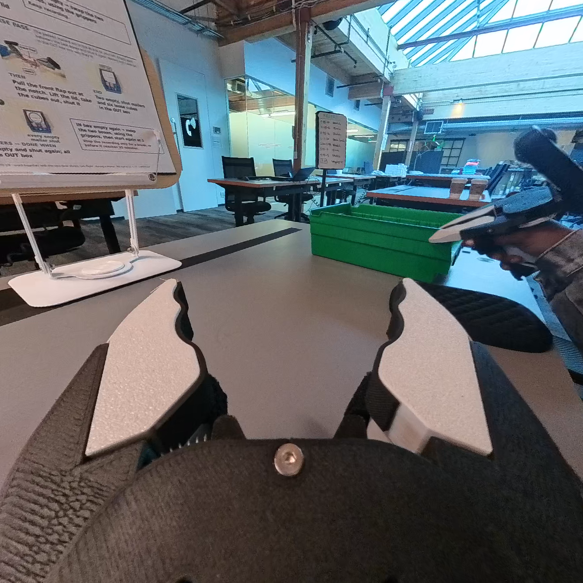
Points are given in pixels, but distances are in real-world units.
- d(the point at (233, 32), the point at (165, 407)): 645.3 centimetres
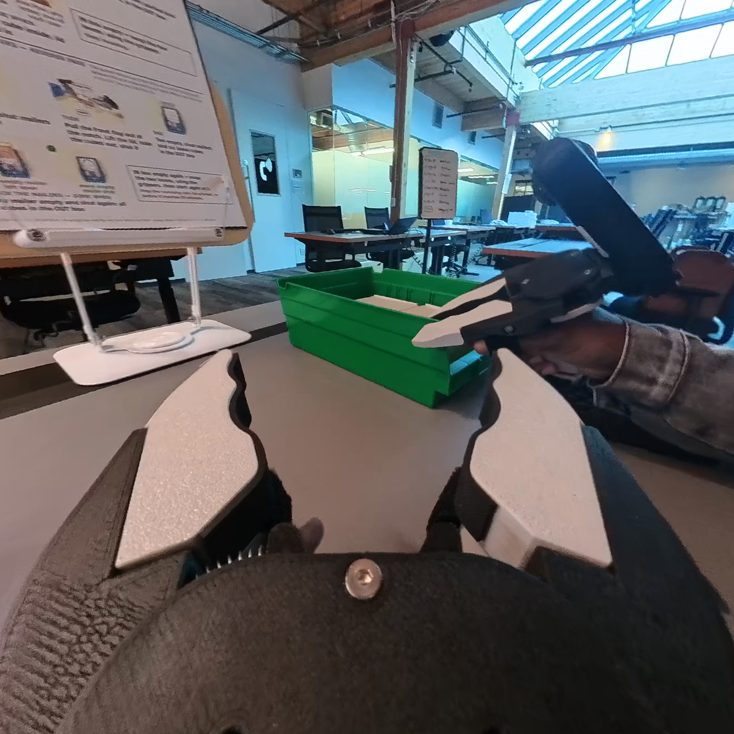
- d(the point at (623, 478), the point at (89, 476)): 32.6 centimetres
